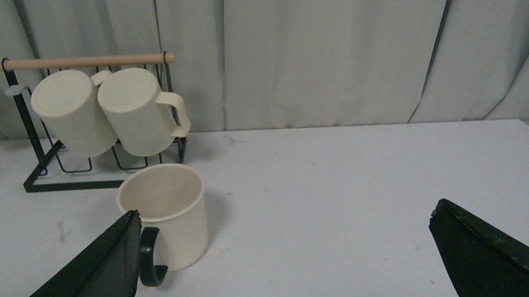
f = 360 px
How much left-right adjustment before the fingers are lined up with the cup at (164, 190)? Tell me briefly.

Looks like 10.5 cm left.

Horizontal alignment with the small white mug at (64, 98) requires moving which way, left or right? Tell me briefly.

Left.

How far ahead of the fingertips, in the direction they point, is the cup at (164, 190)? Tell me briefly.

Approx. 26.4 cm.

how far do I still have to push forward to be even with the small white mug at (64, 98)
Tell me briefly.

Approximately 31.3 cm.

